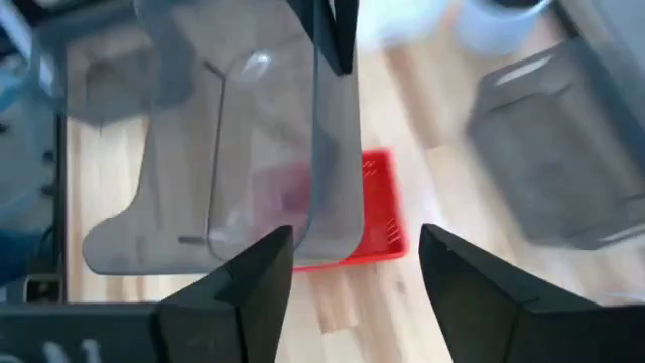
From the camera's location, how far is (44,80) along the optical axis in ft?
1.583

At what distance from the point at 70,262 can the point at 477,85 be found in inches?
23.87

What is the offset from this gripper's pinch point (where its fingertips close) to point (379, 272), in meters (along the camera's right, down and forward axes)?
(0.053, 0.087, 0.278)

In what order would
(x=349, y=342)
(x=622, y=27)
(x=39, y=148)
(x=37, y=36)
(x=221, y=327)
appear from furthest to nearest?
1. (x=39, y=148)
2. (x=37, y=36)
3. (x=622, y=27)
4. (x=349, y=342)
5. (x=221, y=327)

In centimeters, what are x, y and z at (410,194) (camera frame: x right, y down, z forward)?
(10.6, 1.3, 40.6)

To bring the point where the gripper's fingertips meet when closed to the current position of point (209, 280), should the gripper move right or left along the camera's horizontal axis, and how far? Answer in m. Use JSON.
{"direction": "left", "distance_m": 0.035}

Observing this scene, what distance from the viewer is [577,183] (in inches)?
14.91

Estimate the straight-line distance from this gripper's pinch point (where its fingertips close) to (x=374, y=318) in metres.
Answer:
0.302

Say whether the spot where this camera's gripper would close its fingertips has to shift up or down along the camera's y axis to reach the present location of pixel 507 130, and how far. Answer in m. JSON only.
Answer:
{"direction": "up", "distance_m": 0.085}

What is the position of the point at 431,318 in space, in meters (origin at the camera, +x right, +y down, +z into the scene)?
(0.120, 0.152, 0.366)

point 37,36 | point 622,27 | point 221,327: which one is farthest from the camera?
point 37,36

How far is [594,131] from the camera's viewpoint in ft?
1.275

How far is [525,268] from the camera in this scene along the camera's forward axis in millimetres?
364

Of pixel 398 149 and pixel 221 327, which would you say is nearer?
pixel 221 327

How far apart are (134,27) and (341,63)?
524 millimetres

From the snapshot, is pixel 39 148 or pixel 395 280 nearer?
pixel 395 280

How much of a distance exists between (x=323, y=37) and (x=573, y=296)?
146mm

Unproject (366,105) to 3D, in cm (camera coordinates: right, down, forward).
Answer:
(5.6, -10.6, 44.6)

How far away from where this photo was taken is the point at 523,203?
38.2cm

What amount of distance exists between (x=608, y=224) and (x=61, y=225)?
70.5cm

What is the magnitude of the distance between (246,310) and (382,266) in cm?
34.4

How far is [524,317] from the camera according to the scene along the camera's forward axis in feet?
0.191

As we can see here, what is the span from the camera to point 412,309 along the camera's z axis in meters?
0.371

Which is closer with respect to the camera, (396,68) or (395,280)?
(395,280)

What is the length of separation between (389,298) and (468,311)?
0.321 m

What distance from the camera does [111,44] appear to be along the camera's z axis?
1.771 feet

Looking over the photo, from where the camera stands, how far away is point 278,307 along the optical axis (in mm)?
87
